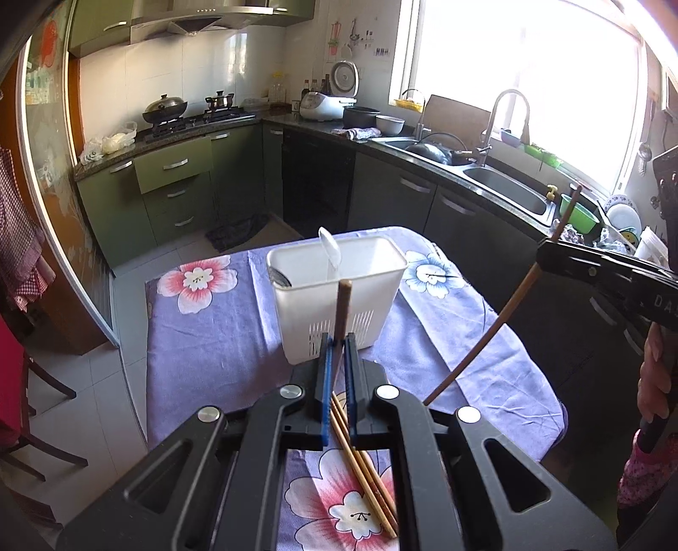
| point-to-point distance the point at 389,212–the point at 192,93 (m) | 1.80 |
| the point at 192,93 distance to camera (m) | 1.40 |
| Distance (the point at 119,305, the point at 237,134) (m) | 1.31 |
| the point at 221,240 vs the point at 389,212 nearer camera | point at 389,212 |
